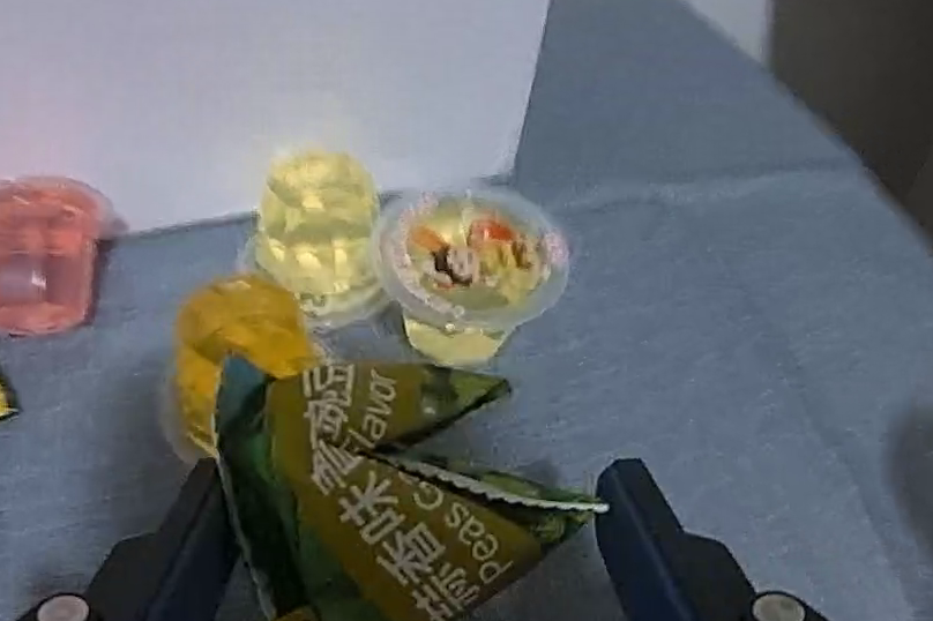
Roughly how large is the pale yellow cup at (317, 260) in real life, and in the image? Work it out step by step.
True size ≈ 4.8 cm
Edges: (307, 151), (324, 330)
Apparent size = sqrt((324 - 307)^2 + (330 - 151)^2) = 180 px
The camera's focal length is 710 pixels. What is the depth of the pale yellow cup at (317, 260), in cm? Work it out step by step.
Depth = focal length * true size / apparent size = 710 * 4.8 / 180 = 18.9 cm
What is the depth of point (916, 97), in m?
0.883
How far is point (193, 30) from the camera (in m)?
0.158
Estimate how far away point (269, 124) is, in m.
0.187
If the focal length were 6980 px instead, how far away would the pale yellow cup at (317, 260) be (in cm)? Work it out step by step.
Depth = focal length * true size / apparent size = 6980 * 4.8 / 180 = 186.1 cm
